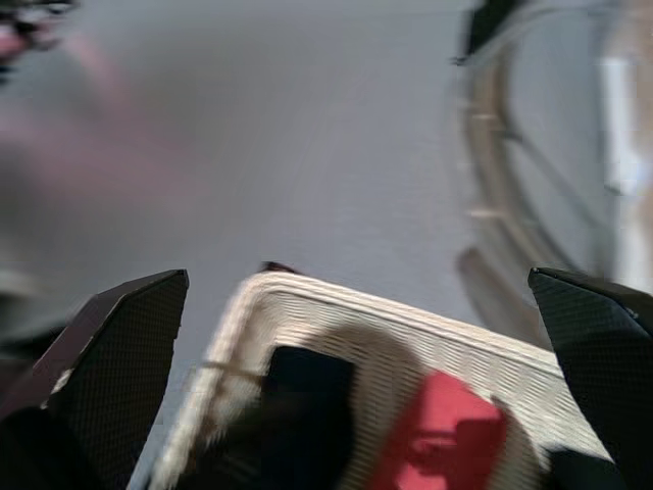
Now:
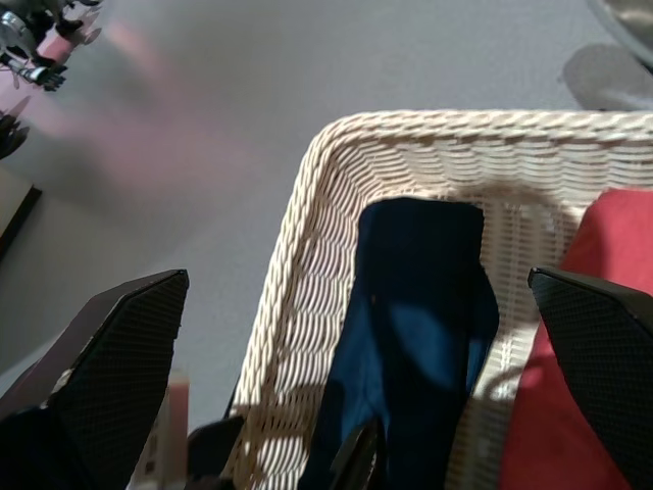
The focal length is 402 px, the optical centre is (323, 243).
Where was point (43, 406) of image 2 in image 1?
on the gripper
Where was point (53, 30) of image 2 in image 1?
[5, 25]
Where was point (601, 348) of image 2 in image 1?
on the gripper
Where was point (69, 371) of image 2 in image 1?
on the gripper
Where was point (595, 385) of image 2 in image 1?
on the gripper
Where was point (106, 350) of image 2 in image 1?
on the gripper
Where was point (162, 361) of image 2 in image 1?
on the gripper
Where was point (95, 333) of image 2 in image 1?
on the gripper
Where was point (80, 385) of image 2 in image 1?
on the gripper
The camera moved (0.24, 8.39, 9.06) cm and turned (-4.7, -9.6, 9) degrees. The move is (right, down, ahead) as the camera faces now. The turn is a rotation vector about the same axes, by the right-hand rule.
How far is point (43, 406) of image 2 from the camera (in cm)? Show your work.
Match in image 1: it moves with the camera, so can't triangulate
Depth by eye ≈ 5.5 cm
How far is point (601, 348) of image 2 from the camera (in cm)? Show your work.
Match in image 1: it moves with the camera, so can't triangulate
Depth by eye ≈ 7.8 cm
